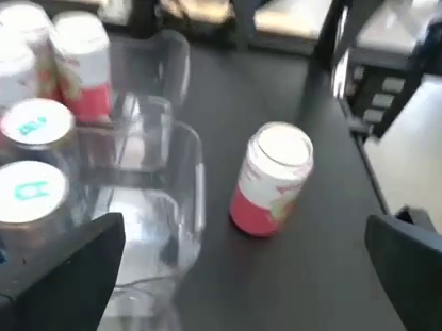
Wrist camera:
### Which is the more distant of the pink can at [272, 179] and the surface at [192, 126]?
the surface at [192, 126]

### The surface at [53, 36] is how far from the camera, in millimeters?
~399 millimeters

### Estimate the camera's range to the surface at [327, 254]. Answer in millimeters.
~397 millimeters

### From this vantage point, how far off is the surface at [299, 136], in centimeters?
~34.0 centimeters

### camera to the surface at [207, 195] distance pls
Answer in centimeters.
~42.7 centimeters

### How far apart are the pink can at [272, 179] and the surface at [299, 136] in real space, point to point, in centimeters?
~5.4 centimeters

